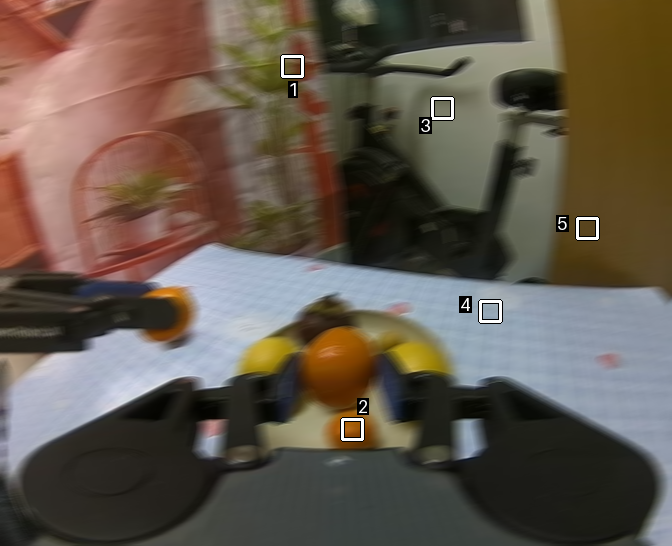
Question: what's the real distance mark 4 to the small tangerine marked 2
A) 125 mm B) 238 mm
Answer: B) 238 mm

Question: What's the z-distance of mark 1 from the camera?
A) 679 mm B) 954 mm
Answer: B) 954 mm

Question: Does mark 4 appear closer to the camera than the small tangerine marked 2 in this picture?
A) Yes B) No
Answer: B) No

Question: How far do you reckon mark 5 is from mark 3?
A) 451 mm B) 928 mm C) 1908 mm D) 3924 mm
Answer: B) 928 mm

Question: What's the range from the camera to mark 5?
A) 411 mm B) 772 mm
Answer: A) 411 mm

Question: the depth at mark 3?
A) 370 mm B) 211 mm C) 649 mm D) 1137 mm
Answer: D) 1137 mm

